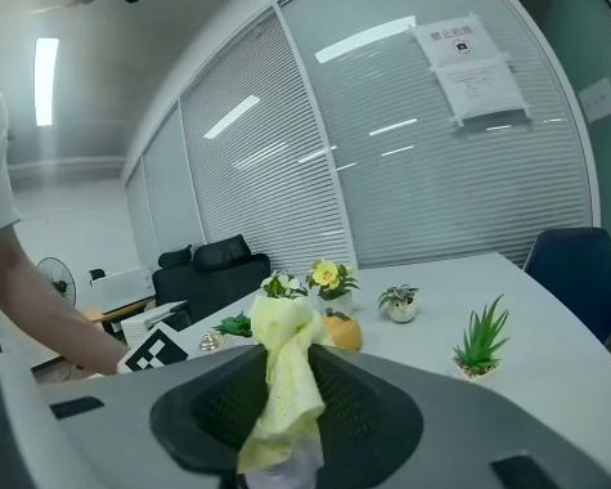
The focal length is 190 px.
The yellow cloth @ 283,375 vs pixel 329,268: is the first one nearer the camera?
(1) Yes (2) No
(1) Yes
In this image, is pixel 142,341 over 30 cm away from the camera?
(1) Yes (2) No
(2) No
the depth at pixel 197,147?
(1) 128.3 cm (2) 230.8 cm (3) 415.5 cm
(1) 128.3 cm
